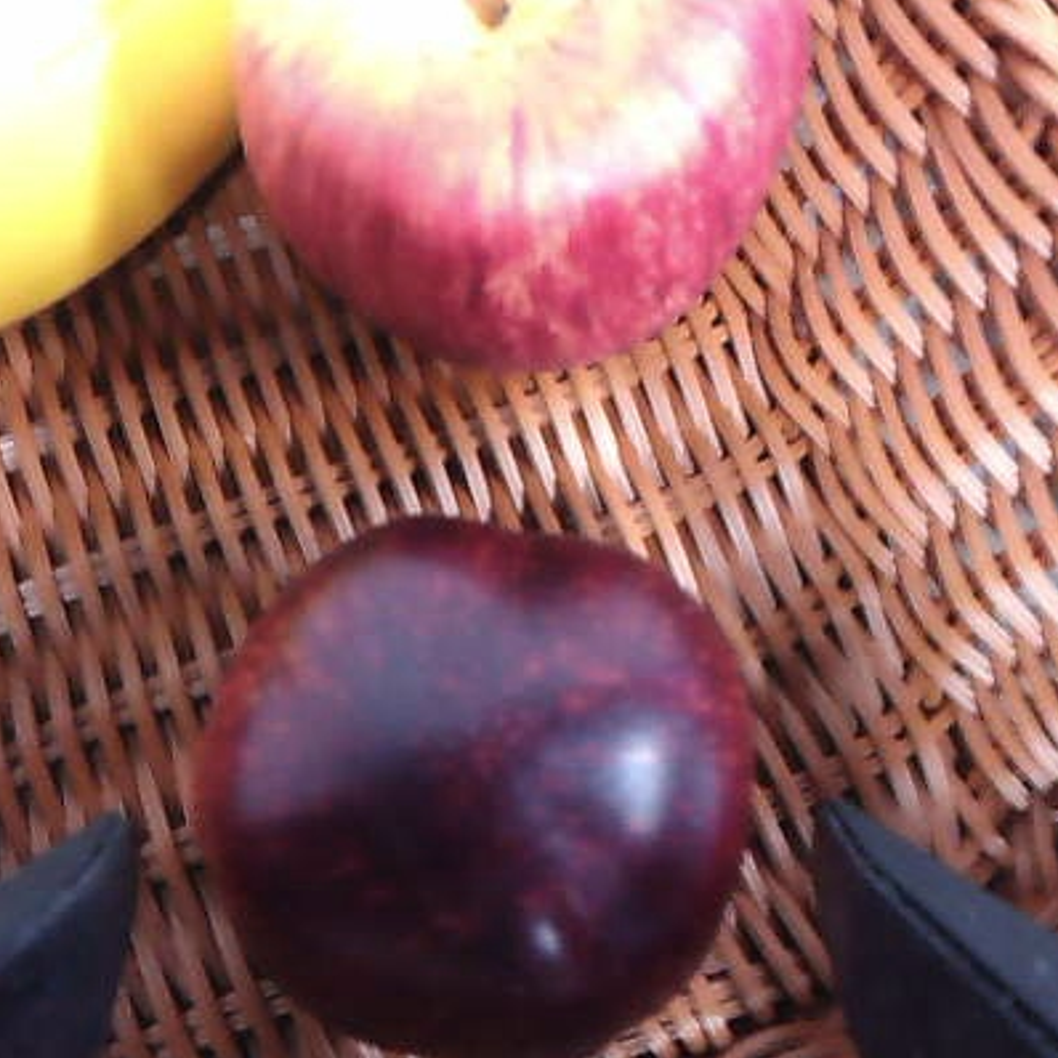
What is the distance between the camera and the dark maroon plum? In millimeters, please. No need to be exact. Spell it out. one hundred eight millimetres
Would the dark maroon plum go between two walls 100 millimetres apart? (yes/no) yes
